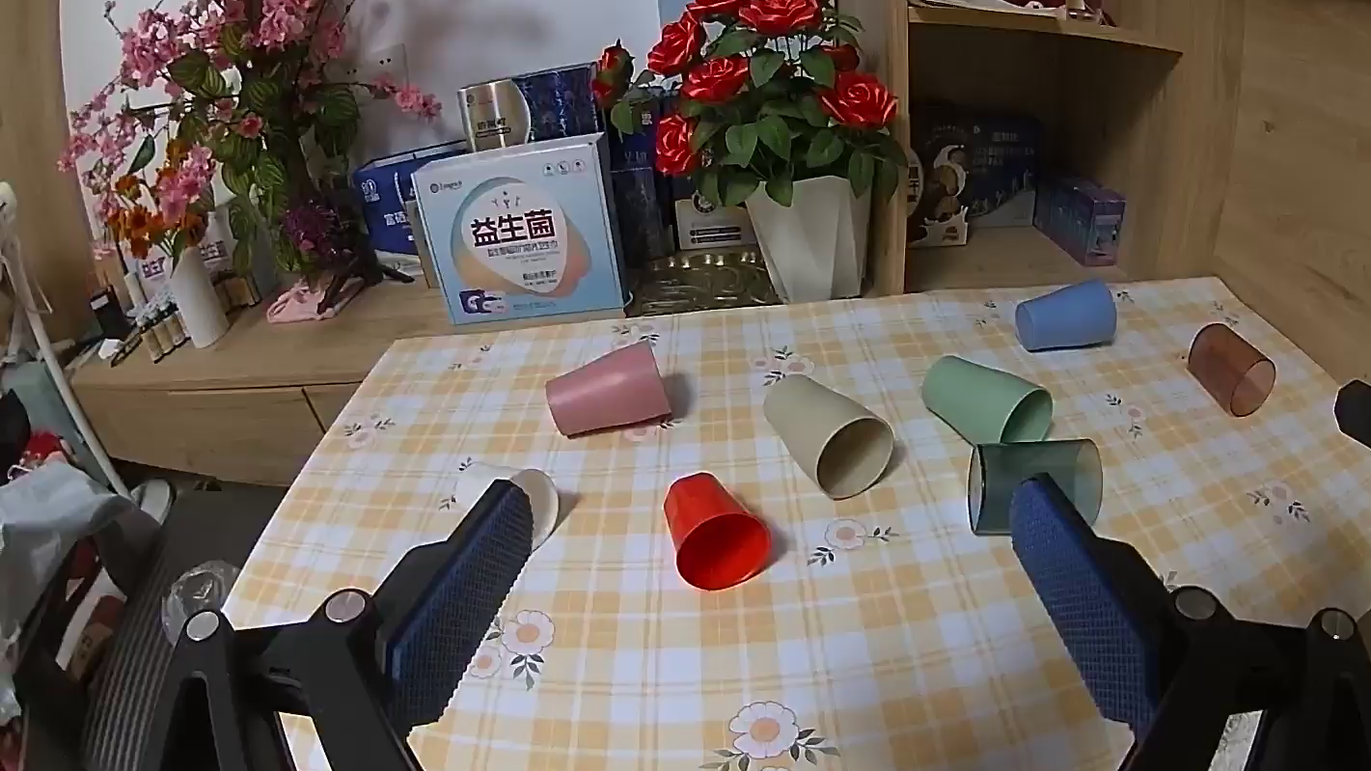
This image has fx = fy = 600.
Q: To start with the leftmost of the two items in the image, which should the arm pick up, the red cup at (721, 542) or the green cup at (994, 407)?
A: the red cup
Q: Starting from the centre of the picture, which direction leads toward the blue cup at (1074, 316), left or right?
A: right
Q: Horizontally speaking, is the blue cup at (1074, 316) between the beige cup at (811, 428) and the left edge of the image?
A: no
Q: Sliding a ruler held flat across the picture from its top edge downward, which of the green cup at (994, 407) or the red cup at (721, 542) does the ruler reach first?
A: the green cup
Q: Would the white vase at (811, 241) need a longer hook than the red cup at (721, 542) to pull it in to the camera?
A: yes
